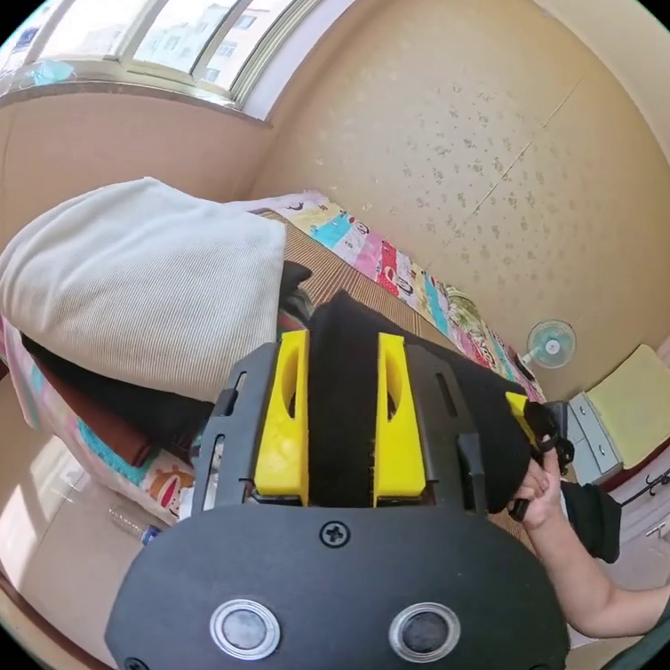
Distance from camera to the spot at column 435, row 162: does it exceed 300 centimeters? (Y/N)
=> N.
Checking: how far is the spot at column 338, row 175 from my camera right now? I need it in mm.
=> Approx. 1665 millimeters.
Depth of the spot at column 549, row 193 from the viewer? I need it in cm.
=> Approx. 125.1 centimeters.
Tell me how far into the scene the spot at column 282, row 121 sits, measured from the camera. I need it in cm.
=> Approx. 143.7 centimeters.
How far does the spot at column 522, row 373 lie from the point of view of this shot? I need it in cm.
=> Approx. 163.0 centimeters.
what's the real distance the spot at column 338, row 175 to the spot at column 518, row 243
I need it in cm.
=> Approx. 145.1 centimeters.
